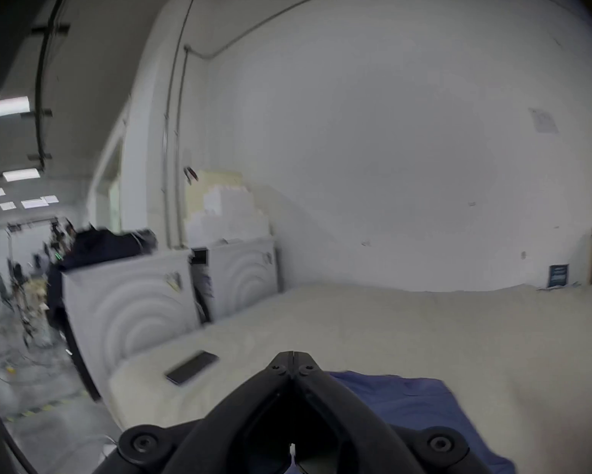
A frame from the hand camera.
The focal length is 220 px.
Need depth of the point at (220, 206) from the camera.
114.2 centimetres
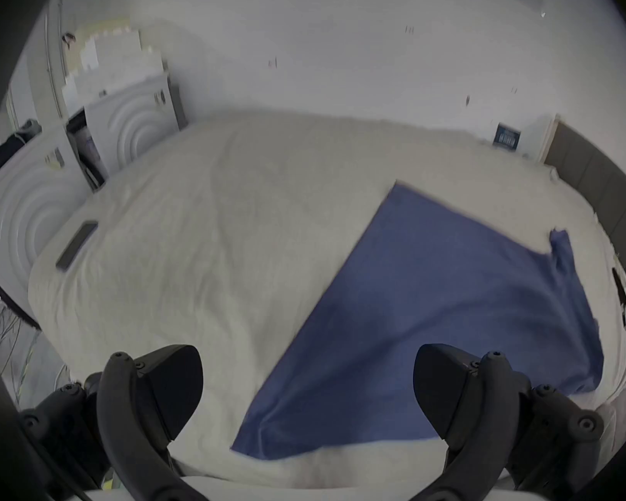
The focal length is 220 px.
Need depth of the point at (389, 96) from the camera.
83.8 centimetres
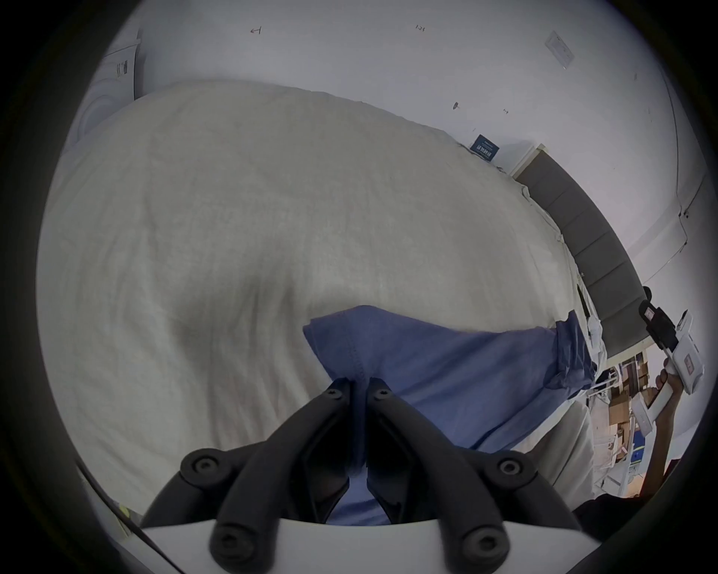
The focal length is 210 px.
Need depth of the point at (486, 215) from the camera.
43.3 centimetres
